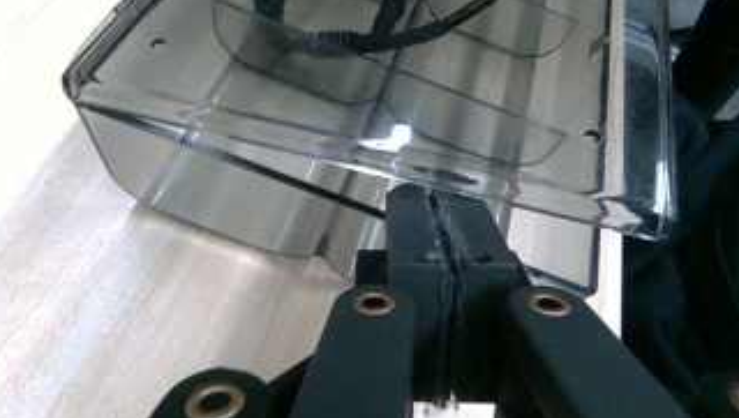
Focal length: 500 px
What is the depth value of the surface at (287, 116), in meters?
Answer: 0.168 m.
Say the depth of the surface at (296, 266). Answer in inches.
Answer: Roughly 5.9 in.
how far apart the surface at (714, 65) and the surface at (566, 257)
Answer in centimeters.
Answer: Roughly 37.0 cm.
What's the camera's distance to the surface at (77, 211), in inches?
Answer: The depth is 5.7 in.
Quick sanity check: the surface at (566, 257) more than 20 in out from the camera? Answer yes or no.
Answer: no
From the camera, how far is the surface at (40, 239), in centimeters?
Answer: Approximately 13.9 cm.
